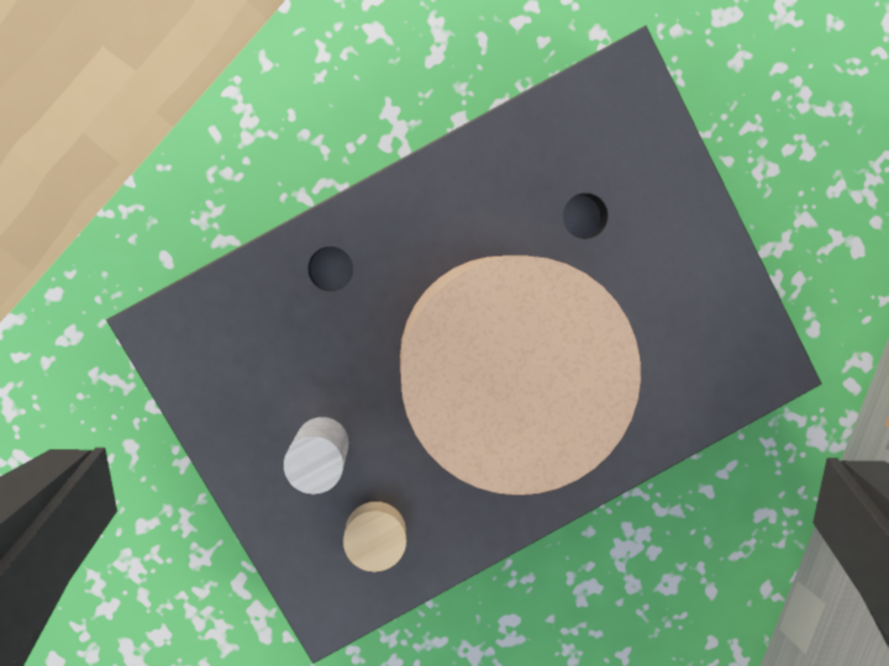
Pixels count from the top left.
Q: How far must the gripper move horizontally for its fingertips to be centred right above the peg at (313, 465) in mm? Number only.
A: 27
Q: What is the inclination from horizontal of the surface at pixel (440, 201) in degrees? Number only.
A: 0
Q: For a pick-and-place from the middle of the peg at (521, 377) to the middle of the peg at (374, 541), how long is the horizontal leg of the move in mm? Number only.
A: 49
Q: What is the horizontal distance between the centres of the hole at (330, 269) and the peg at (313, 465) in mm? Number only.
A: 39
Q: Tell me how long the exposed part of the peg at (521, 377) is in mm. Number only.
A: 29
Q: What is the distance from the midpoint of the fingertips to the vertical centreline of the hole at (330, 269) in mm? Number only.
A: 39
